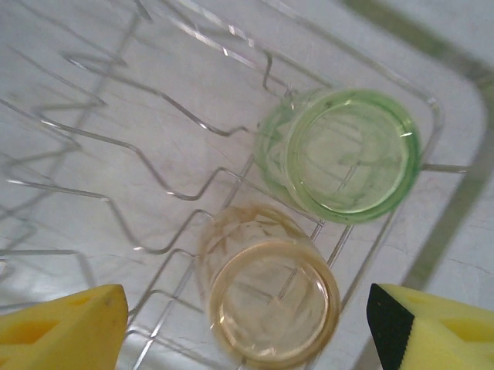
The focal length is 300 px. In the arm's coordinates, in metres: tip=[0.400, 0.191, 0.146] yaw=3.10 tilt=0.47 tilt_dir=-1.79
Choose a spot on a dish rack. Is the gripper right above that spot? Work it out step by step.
Dish rack: pixel (197, 23)
Where the gripper would land: (241, 273)
Error right in the image ≈ -0.023 m
Error up in the image ≈ 0.155 m
Image right, in the arm's axes = (cos(yaw), sin(yaw)) = (cos(3.10), sin(3.10)) = (-0.999, 0.042)
Image up, in the arm's axes = (-sin(yaw), cos(yaw)) = (-0.042, -0.999)
Move = error right · image right + error up · image up = -0.023 · (-0.999, 0.042) + 0.155 · (-0.042, -0.999) = (0.016, -0.156) m
Target = tip + move = (0.400, 0.191) + (0.016, -0.156) = (0.416, 0.035) m
Distance to move = √(0.016² + (-0.156)²) = 0.157 m
Lined up (within 0.02 m)? 0.157 ≥ 0.02, so no
